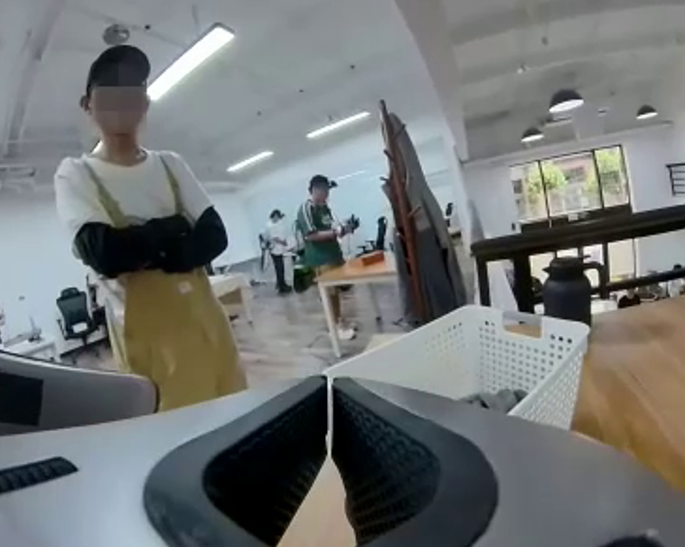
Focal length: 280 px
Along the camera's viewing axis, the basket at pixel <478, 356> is 547 millimeters out.
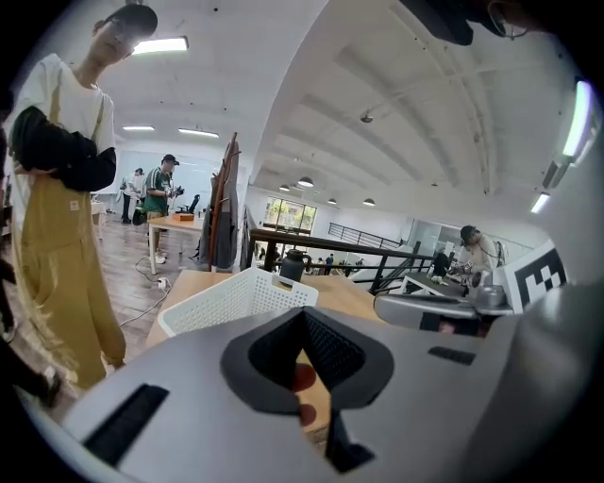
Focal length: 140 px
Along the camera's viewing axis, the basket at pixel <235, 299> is 404 millimeters out.
